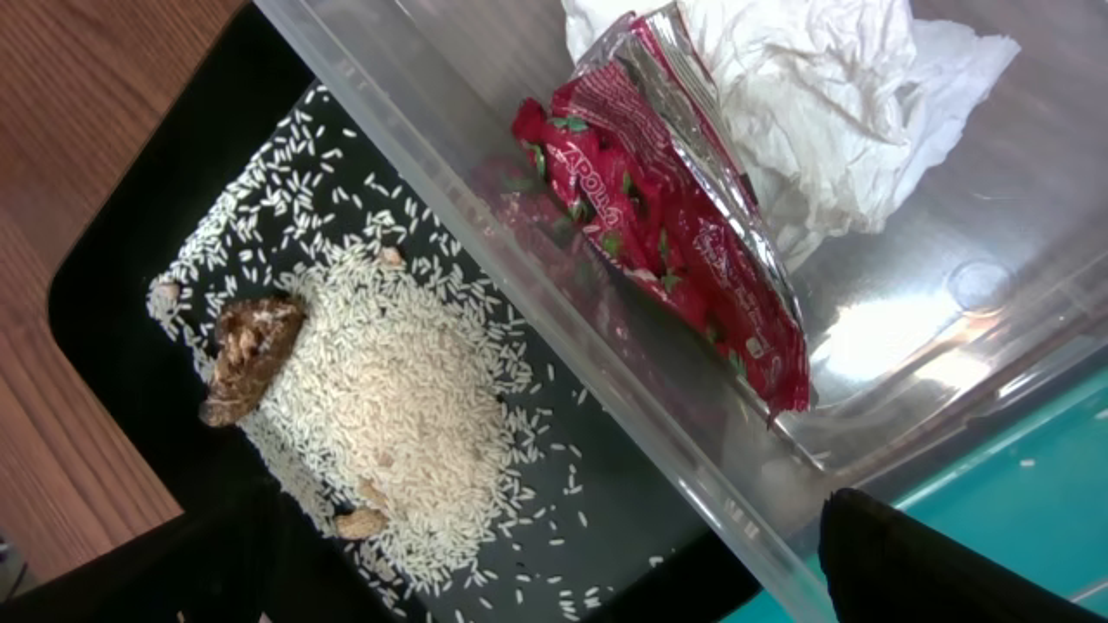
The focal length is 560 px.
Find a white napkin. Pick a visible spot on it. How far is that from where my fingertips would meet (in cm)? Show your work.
Where the fingertips would meet: at (550, 512), depth ≈ 9.5 cm
White napkin: at (852, 80), depth ≈ 16.1 cm
Forward = object depth - fingertip depth = 16.1 - 9.5 = 6.6 cm
Right of the fingertips ≈ 8.7 cm
Down from the fingertips ≈ -10.1 cm
Distance = √(forward² + right² + down²) = √(6.6² + 8.7² + (-10.1)²) = 14.9 cm
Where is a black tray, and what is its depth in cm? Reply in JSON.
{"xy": [251, 78], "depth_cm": 22.5}
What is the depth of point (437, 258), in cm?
23.5
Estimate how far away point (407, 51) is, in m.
0.215
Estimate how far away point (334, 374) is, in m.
0.251
